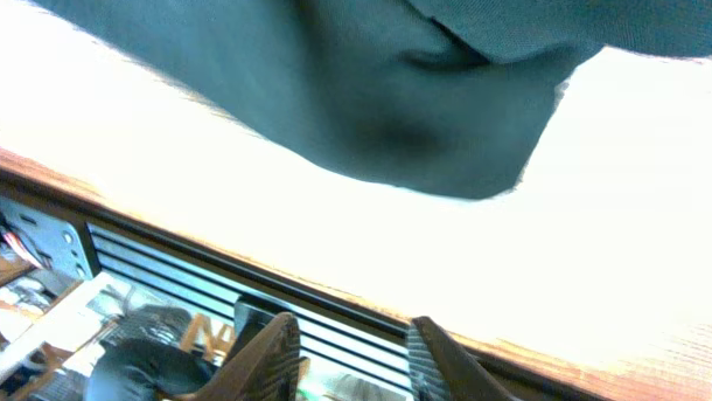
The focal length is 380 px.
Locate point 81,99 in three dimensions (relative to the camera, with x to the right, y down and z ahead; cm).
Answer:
(-17.7, -6.5, 23.9)

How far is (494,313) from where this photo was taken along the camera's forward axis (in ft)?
0.804

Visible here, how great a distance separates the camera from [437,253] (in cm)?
22.9

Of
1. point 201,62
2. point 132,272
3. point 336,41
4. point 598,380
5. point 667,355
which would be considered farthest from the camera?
point 132,272

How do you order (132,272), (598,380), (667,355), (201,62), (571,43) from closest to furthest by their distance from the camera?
(571,43) → (201,62) → (667,355) → (598,380) → (132,272)

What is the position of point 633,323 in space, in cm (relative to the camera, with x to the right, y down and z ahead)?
(15.9, 7.1, 21.8)

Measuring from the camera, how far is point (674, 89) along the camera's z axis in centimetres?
14.8

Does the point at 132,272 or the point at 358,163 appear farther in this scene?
the point at 132,272

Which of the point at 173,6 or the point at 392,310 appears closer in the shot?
the point at 173,6

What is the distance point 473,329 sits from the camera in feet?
0.847

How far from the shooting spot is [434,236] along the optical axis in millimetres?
223

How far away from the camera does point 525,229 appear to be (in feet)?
0.665

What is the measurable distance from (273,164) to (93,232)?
181mm

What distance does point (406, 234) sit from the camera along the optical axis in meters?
0.228

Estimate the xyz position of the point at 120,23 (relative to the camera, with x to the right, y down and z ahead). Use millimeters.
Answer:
(-124, -93, 195)

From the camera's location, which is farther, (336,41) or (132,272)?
(132,272)

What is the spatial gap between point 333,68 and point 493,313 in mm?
181

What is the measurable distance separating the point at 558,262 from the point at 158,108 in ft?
0.814

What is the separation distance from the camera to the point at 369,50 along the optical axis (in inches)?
6.59

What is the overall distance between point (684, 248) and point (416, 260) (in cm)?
13.4

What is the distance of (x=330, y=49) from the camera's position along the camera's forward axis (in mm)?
172

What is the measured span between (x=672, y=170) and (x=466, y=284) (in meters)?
0.120

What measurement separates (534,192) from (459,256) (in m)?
0.059
